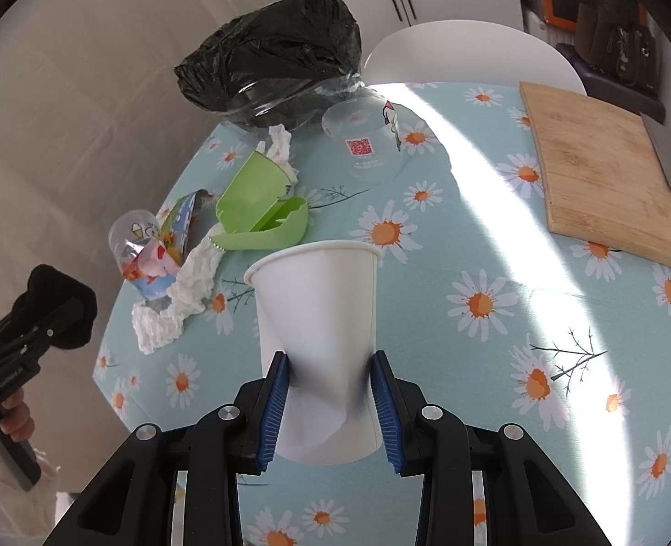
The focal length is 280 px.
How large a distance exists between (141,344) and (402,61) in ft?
1.940

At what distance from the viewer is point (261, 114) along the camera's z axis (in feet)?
1.004

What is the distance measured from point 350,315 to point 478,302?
5.32 inches

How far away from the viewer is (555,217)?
17.8cm

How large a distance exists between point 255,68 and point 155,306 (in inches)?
12.70

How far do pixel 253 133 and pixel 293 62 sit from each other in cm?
16.6

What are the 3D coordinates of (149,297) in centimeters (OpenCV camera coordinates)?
(-23.7, 2.8, 30.4)

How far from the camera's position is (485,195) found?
22.6 cm

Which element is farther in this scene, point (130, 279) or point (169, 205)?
point (169, 205)

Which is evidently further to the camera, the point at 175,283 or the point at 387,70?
the point at 387,70

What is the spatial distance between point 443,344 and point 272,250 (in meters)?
0.188

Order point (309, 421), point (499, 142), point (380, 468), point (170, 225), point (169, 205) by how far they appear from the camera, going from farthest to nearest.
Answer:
1. point (169, 205)
2. point (170, 225)
3. point (499, 142)
4. point (380, 468)
5. point (309, 421)

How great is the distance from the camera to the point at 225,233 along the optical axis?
0.968 ft

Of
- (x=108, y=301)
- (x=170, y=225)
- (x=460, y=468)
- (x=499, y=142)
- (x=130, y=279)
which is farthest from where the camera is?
(x=108, y=301)

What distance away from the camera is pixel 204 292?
0.916 ft

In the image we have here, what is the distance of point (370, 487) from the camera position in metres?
0.158

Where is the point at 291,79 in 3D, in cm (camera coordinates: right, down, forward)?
(-4.7, -21.9, 26.1)

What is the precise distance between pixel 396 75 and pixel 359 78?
0.127m

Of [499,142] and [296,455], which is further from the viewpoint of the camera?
[499,142]

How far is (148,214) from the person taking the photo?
1.003 feet

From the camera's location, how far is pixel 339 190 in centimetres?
29.1

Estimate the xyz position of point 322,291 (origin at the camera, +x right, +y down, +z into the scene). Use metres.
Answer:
(-0.005, 0.006, 0.101)

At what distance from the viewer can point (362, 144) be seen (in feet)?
0.732
